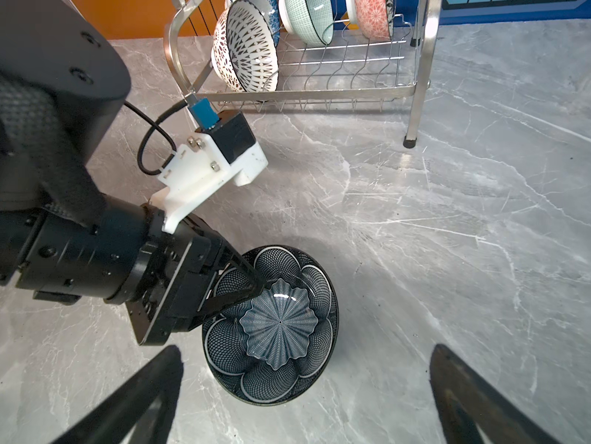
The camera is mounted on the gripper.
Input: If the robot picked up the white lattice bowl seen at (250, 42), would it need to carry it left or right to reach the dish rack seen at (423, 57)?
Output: right
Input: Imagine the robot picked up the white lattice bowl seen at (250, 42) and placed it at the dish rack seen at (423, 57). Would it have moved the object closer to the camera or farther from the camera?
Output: closer
